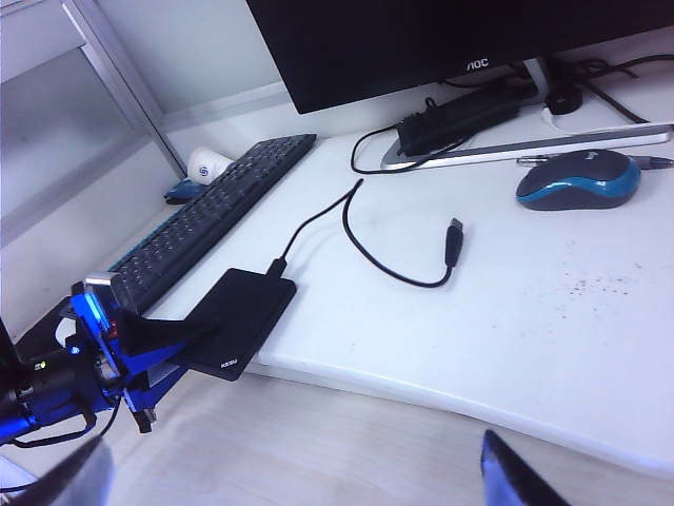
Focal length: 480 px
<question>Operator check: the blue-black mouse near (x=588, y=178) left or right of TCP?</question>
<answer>right</answer>
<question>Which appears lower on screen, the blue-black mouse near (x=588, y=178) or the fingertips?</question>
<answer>the fingertips</answer>
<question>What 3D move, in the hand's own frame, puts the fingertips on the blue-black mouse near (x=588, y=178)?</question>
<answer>right: 20.1 centimetres, then down: 7.2 centimetres, then forward: 30.6 centimetres</answer>
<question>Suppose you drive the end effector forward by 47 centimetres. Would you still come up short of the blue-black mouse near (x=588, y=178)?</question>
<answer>no</answer>
